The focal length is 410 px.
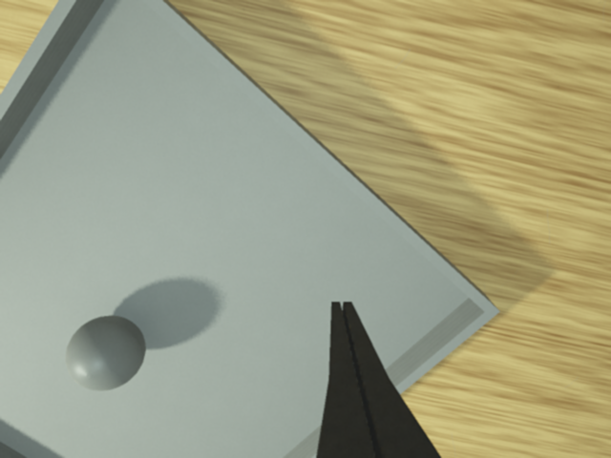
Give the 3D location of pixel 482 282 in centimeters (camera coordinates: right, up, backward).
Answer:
(10.8, -3.3, -25.0)

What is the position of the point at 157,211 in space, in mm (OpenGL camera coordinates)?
(-86, 10, -236)

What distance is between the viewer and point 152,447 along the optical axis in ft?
0.959

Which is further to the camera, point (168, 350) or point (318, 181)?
point (168, 350)

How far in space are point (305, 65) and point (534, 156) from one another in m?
0.135

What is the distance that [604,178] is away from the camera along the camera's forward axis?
0.229 meters

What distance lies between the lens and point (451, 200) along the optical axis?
0.769 ft

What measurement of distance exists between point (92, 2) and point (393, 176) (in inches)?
6.86

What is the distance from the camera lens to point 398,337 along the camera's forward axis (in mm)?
260

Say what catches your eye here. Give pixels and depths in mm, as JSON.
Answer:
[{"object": "ball", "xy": [105, 353], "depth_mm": 223}, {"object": "tray", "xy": [190, 249], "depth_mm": 244}]

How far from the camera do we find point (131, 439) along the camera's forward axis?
29.0 centimetres

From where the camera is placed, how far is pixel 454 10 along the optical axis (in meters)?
0.204

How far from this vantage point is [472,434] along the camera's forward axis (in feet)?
0.943

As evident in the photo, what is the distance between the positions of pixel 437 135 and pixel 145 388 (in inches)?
9.69

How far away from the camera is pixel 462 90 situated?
215 millimetres

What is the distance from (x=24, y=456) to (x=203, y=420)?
0.453ft

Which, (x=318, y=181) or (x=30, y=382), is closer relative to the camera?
(x=318, y=181)

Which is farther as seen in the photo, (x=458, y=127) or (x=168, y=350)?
(x=168, y=350)
